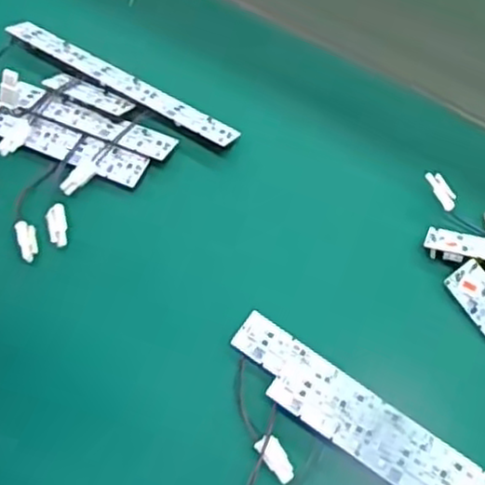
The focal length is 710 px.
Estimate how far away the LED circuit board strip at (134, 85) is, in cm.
50.5
